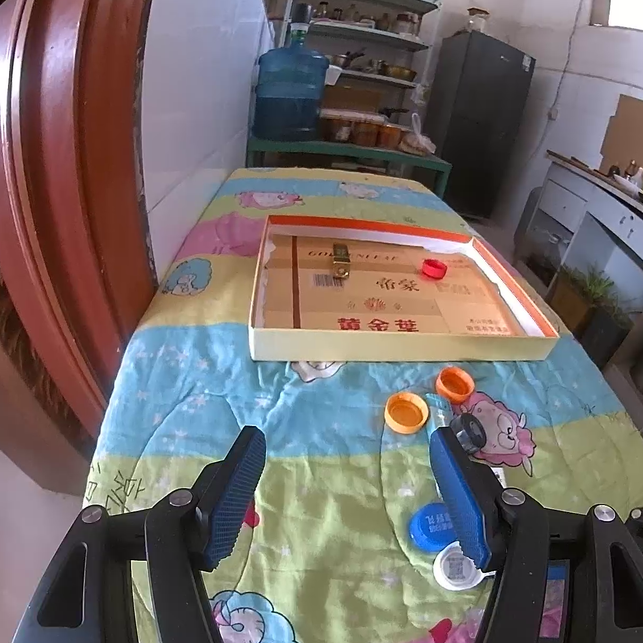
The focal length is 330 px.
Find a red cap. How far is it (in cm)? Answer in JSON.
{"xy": [434, 269], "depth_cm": 37.2}
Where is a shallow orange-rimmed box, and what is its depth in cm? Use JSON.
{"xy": [298, 295], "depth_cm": 31.6}
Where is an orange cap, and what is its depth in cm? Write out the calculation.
Location: (407, 413)
Endpoints: (384, 413), (428, 413)
Size in pixels = 428 - 384 = 44 px
Real size ~ 3.2 cm
Distance from the camera = focal length * real size / size in pixels = 330 * 3.2 / 44 = 24.0 cm
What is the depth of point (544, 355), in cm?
30.4
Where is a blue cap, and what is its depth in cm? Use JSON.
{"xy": [431, 532], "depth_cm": 16.0}
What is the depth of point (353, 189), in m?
0.634
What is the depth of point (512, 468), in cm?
21.0
